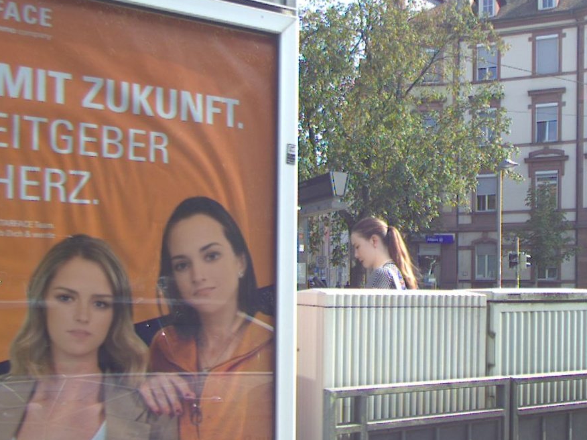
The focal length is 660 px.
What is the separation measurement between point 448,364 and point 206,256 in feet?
3.73

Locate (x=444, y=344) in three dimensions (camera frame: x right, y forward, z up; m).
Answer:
(0.63, 2.66, -0.50)

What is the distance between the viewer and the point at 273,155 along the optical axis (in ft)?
7.41

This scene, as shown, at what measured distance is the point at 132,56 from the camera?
2.12 meters

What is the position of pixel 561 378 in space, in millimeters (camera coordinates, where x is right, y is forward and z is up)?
(1201, 2797, -677)

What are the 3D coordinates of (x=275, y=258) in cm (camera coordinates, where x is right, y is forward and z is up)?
(-6, 224, -13)

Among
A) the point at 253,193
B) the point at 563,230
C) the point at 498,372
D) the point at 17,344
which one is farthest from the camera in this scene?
the point at 563,230

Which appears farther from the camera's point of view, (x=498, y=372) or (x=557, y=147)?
(x=557, y=147)

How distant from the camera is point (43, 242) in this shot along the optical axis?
78.0 inches

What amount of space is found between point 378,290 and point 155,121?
1420 mm

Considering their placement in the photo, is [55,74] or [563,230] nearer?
[55,74]

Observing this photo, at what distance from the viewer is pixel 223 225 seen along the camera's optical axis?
2.19m

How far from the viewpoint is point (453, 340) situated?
2691 millimetres

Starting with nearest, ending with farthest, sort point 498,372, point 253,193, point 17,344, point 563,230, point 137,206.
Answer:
point 17,344
point 137,206
point 253,193
point 498,372
point 563,230

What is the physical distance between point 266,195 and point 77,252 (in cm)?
61

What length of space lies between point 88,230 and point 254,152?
58cm

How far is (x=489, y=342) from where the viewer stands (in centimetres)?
278

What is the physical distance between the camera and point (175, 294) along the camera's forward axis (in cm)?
209

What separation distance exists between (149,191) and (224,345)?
20.6 inches

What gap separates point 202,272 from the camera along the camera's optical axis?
2149 mm

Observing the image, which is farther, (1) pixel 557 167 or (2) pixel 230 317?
(1) pixel 557 167

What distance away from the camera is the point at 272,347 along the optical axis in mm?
2187

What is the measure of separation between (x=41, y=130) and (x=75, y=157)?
113 millimetres
